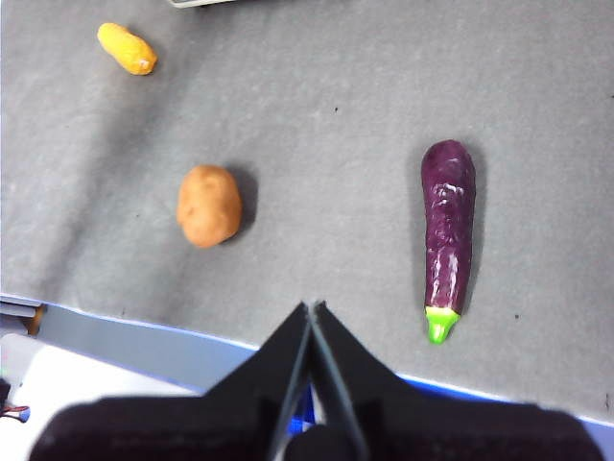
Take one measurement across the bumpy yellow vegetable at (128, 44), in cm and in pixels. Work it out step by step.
Physical size ≈ 4.2 cm
Edges: (116, 59), (136, 36)
Apparent size = √((136 - 116)² + (59 - 36)²) = 30 px
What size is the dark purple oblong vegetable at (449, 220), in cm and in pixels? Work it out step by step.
Physical size ≈ 15.2 cm
Edges: (447, 140), (452, 324)
Apparent size = √((452 - 447)² + (324 - 140)²) = 184 px
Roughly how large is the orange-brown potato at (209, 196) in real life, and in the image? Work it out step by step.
Physical size ≈ 8.4 cm
Edges: (209, 165), (209, 246)
Apparent size = 246 - 165 = 81 px
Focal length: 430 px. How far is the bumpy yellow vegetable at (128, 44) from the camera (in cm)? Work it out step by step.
Distance = focal length × physical size / apparent size = 430 × 4.2 / 30 = 60.2 cm
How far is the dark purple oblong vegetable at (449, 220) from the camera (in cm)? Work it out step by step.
Distance = focal length × physical size / apparent size = 430 × 15.2 / 184 = 35.5 cm
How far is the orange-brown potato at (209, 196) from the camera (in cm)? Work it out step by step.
Distance = focal length × physical size / apparent size = 430 × 8.4 / 81 = 44.6 cm
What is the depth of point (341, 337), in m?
0.105
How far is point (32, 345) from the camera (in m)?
0.553
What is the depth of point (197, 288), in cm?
46.7
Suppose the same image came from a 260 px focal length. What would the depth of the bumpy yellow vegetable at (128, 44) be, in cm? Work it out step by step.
Distance = focal length × physical size / apparent size = 260 × 4.2 / 30 = 36.4 cm
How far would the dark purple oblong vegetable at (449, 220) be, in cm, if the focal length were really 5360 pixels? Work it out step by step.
Distance = focal length × physical size / apparent size = 5360 × 15.2 / 184 = 442.8 cm
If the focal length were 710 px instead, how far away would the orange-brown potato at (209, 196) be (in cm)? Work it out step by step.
Distance = focal length × physical size / apparent size = 710 × 8.4 / 81 = 73.6 cm
